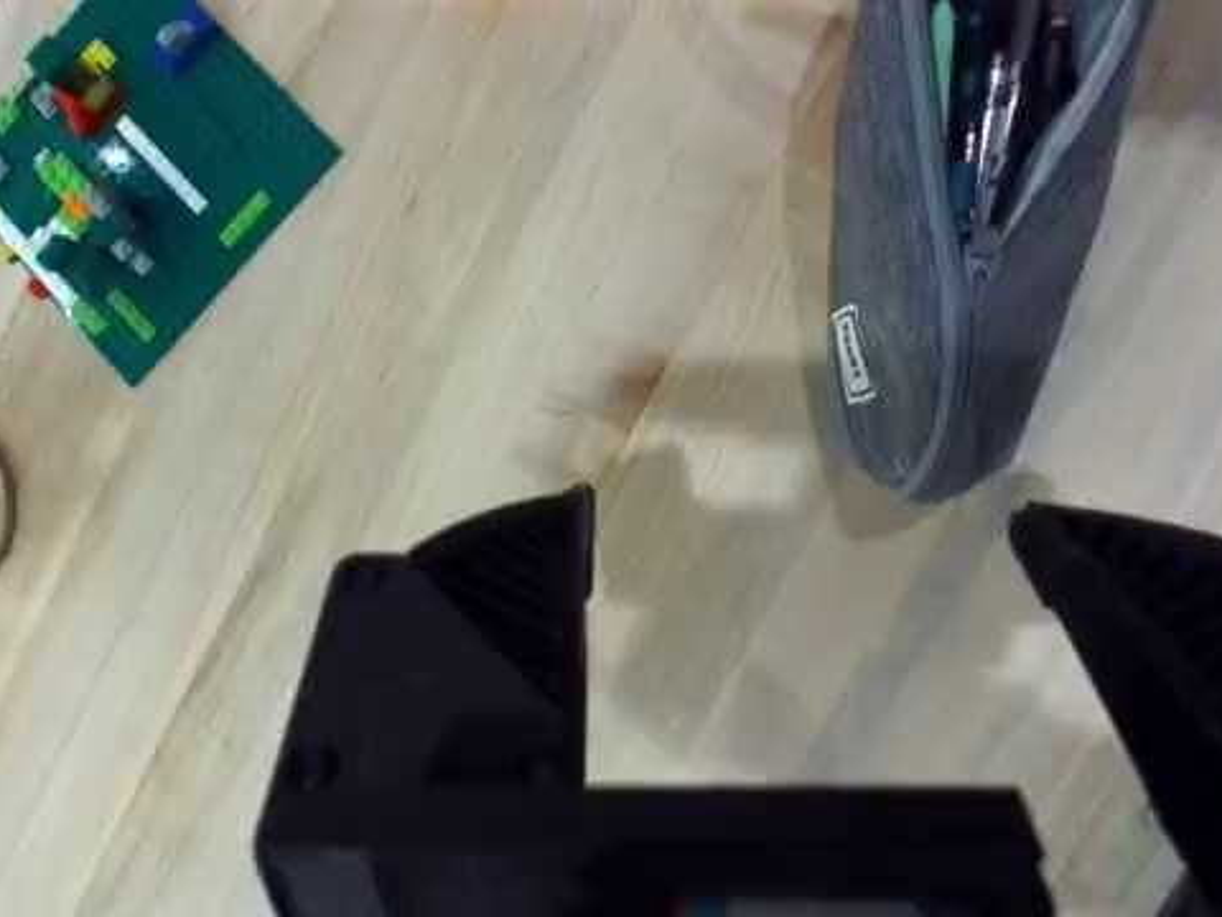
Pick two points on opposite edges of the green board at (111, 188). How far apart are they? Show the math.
Real size ~ 14.6 cm
Endpoints: (31, 268), (246, 54)
Apparent size = sqrt((246 - 31)**2 + (268 - 54)**2) = 303 px
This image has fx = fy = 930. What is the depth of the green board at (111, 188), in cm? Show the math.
Distance = focal length * real size / apparent size = 930 * 14.6 / 303 = 44.8 cm
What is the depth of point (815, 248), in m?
0.407
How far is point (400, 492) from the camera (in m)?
0.446
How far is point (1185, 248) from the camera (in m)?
0.378
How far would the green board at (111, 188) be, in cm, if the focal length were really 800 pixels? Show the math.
Distance = focal length * real size / apparent size = 800 * 14.6 / 303 = 38.5 cm
